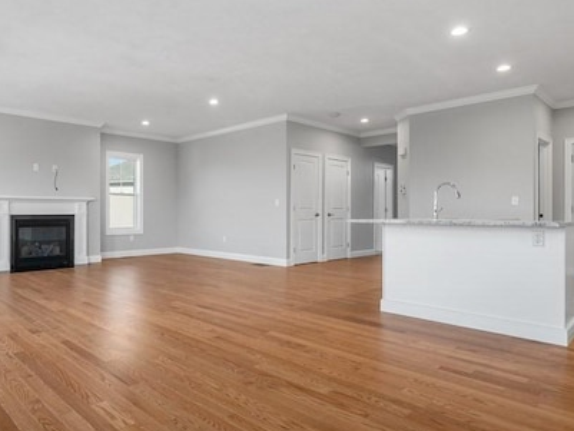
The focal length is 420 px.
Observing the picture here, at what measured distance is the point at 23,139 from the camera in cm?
659

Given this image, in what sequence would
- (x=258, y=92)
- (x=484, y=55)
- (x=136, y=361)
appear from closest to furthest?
(x=136, y=361)
(x=484, y=55)
(x=258, y=92)

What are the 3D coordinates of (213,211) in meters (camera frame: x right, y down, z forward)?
(-1.60, -0.09, 8.84)

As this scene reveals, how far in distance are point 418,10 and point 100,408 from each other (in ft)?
12.6

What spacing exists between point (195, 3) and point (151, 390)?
296 cm

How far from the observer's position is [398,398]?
2342 mm

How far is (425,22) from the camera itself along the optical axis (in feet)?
13.3

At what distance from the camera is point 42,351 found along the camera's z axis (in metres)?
2.72

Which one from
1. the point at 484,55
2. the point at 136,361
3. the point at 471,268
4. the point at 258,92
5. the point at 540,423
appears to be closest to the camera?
the point at 540,423

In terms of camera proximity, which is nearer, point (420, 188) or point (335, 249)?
point (420, 188)

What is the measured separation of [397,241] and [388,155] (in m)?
6.71

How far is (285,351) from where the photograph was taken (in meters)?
3.01

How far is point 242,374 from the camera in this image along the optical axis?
2552mm

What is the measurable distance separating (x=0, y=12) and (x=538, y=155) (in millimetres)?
7046

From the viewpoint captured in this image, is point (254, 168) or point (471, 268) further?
point (254, 168)

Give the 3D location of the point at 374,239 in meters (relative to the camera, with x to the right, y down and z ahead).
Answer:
(1.96, 0.57, 10.21)

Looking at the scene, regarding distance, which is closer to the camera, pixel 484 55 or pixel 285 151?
pixel 484 55

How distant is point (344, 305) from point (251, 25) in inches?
116

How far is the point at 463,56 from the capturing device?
498 centimetres

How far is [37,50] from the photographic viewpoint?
4.12 metres

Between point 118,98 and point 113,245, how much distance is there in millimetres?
3533

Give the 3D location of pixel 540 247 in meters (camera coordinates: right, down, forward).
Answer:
(1.91, 0.25, 3.58)

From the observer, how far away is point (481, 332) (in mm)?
3718
